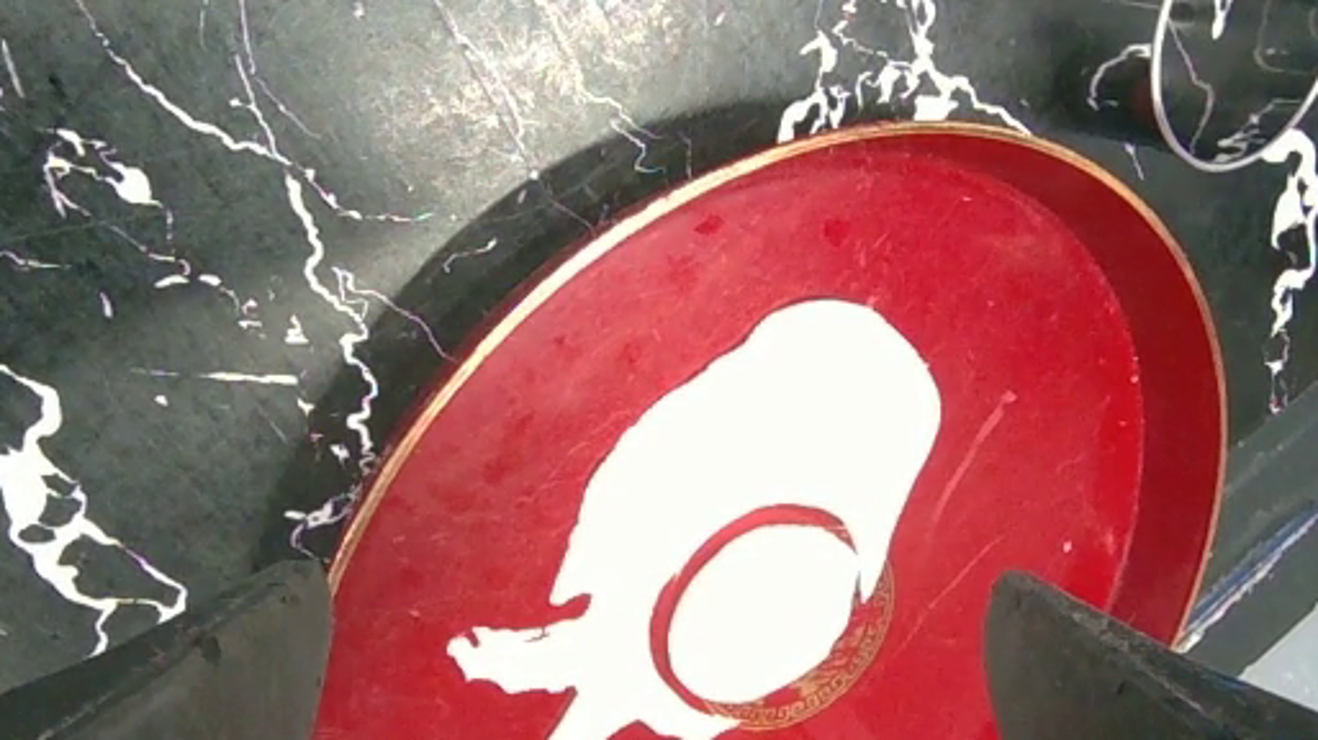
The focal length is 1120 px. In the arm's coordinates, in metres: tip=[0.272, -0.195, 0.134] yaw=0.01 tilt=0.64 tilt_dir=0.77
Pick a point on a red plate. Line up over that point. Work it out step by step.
Red plate: pixel (843, 396)
Where the gripper would land: (403, 329)
Offset right in the image ≈ 0.114 m
Offset up in the image ≈ -0.035 m
Image right, in the arm's axes = (cos(yaw), sin(yaw)) = (cos(0.01), sin(0.01)) = (1.000, 0.010)
Image up, in the arm's axes = (-sin(yaw), cos(yaw)) = (-0.010, 1.000)
Move = offset right × image right + offset up × image up = 0.114 × (1.000, 0.010) + (-0.035) × (-0.010, 1.000) = (0.114, -0.034) m
New position = tip + move = (0.272, -0.195) + (0.114, -0.034) = (0.386, -0.229) m
Length of the move = √(0.114² + (-0.034)²) = 0.119 m
Lined up to begin with (within 0.02 m)? 0.119 ≥ 0.02, so no
